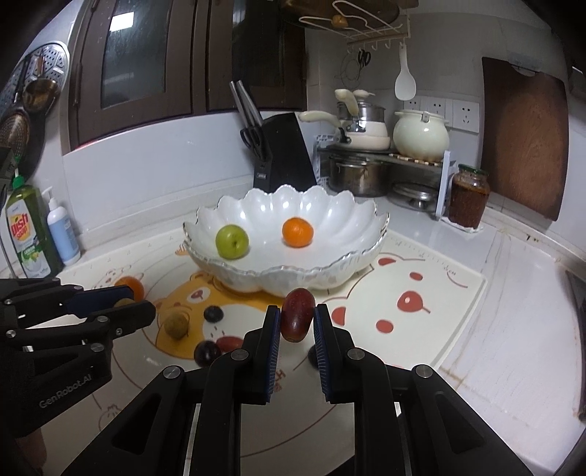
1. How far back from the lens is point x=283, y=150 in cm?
about 51.4 centimeters
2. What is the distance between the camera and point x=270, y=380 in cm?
about 7.3 centimeters
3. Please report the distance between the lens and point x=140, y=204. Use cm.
about 45.7 centimeters
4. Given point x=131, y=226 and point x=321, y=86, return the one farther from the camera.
point x=321, y=86
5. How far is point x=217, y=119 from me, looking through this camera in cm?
about 48.8 centimeters
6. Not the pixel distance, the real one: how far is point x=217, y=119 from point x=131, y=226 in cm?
about 35.0 centimeters
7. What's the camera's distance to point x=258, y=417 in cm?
about 13.7 centimeters
